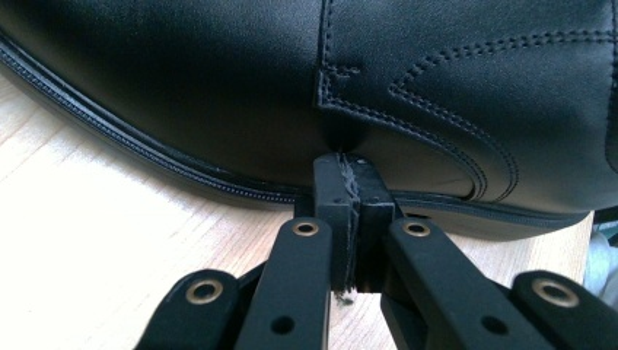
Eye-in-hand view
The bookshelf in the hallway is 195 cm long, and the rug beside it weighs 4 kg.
(1) Given the surface at (x=21, y=321) and the surface at (x=484, y=244), return the one closer to the camera. Answer in a sentence.
Solution: I'd say the surface at (x=21, y=321).
(2) Give me the depth of the surface at (x=255, y=159). Round it. Tell me briefly.
Solution: Approximately 10 cm.
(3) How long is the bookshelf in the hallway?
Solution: The bookshelf is 195 cm long.
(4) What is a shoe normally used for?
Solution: It is worn to protect and cover the foot.
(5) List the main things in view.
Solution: A black shoe, a black gripper, a light wooden surface
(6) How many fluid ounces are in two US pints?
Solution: 32 fluid ounces
(7) How far off is the shoe seen at (x=365, y=88) from the surface at (x=21, y=321)? Round it. Tell me briefly.
Solution: roughly 12 cm
(8) I want to know how far the shoe seen at (x=365, y=88) is from the camera. Round it. Tell me briefly.
Solution: Approximately 8 cm.
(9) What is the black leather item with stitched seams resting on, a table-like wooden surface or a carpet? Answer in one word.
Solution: Wood
